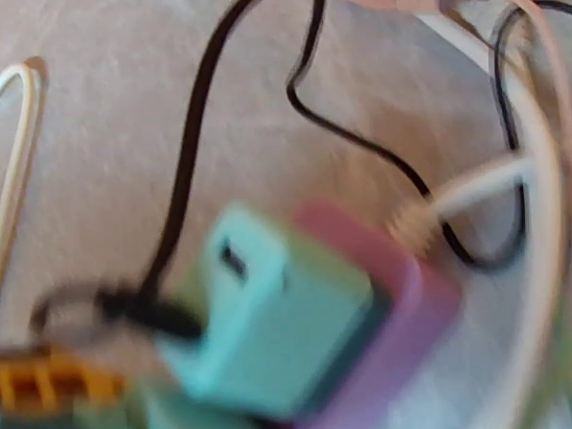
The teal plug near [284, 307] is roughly 45 mm across.
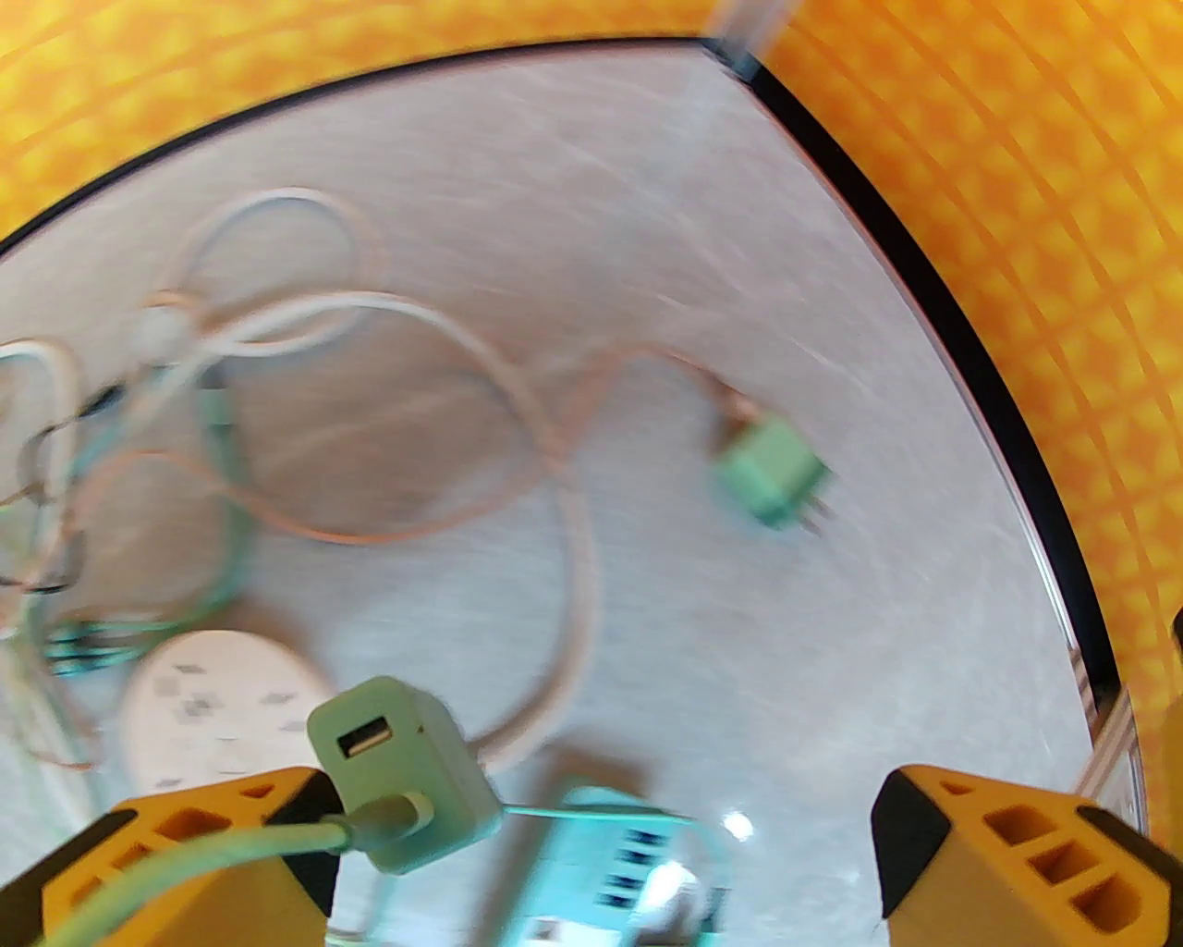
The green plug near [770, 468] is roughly 48 mm across.
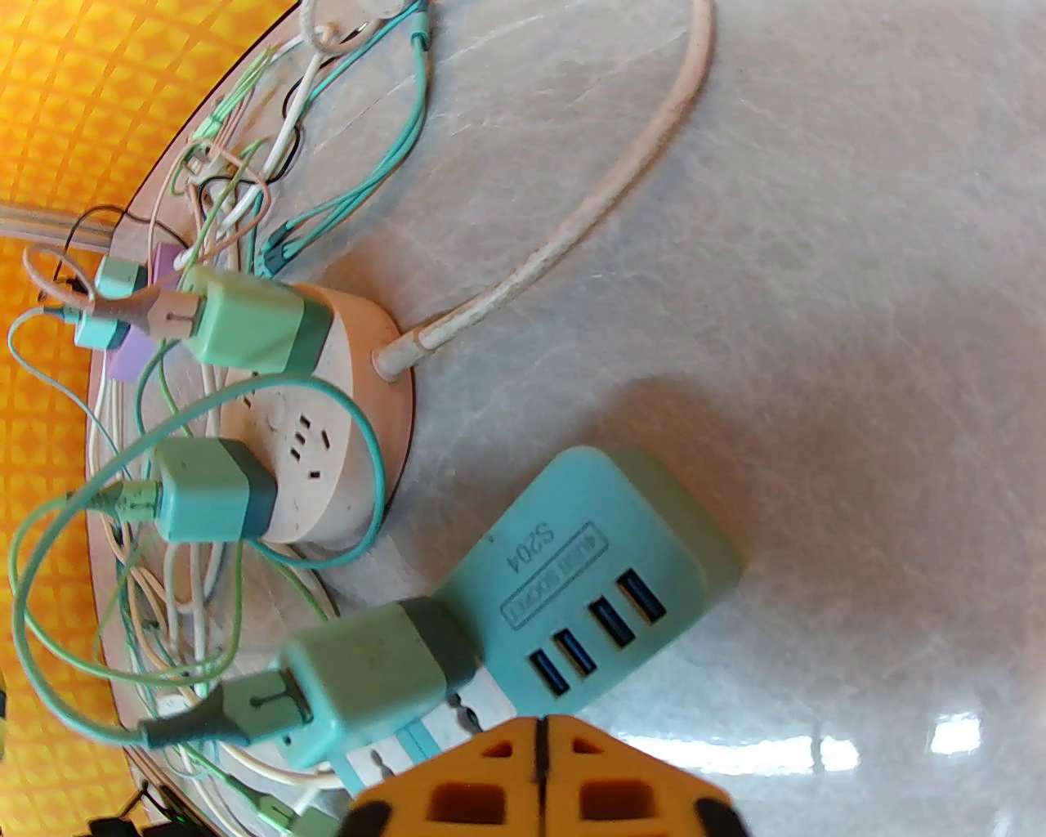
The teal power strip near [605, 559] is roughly 66 mm across.
